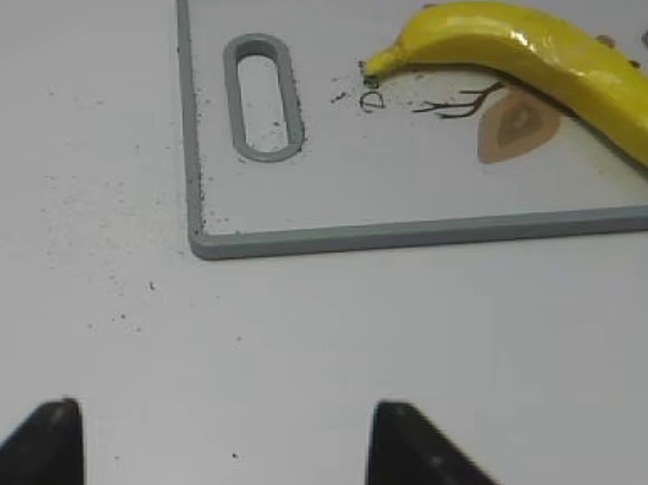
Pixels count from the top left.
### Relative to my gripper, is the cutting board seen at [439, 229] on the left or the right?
right

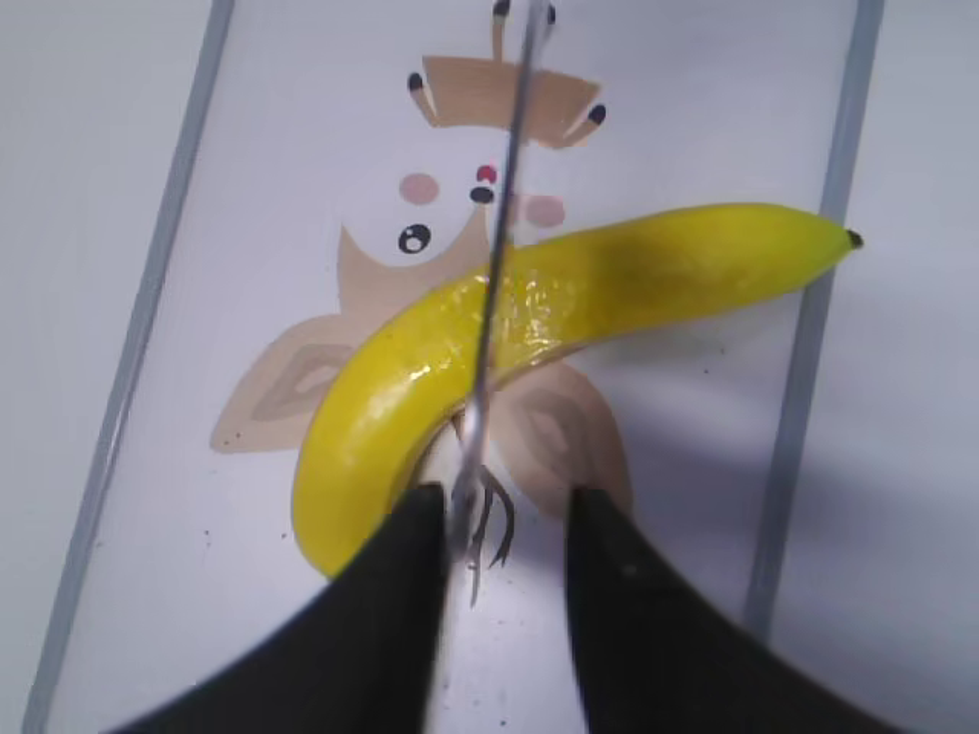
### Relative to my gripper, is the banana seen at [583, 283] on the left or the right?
right

